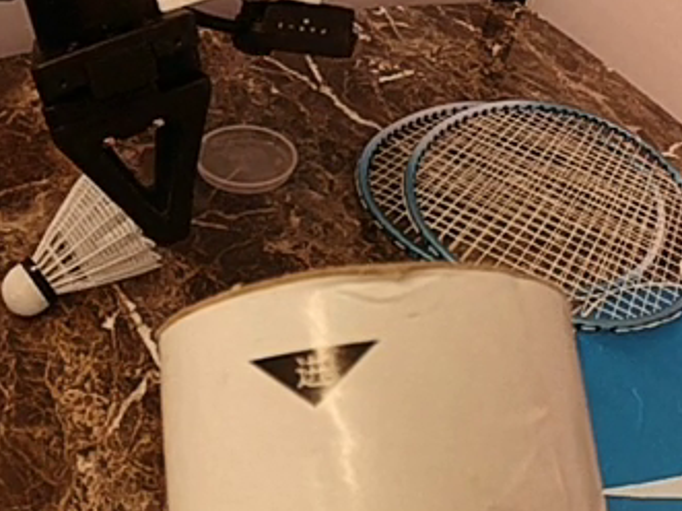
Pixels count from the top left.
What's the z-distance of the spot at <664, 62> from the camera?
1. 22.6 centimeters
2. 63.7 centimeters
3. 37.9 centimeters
2. 63.7 centimeters
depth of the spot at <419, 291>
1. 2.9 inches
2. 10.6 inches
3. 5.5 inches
1. 2.9 inches
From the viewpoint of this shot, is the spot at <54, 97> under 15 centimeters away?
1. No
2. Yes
1. No
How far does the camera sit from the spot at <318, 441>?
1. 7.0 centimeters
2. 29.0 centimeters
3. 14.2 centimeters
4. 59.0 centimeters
1. 7.0 centimeters
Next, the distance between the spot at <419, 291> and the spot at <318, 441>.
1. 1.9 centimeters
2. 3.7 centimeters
1. 1.9 centimeters
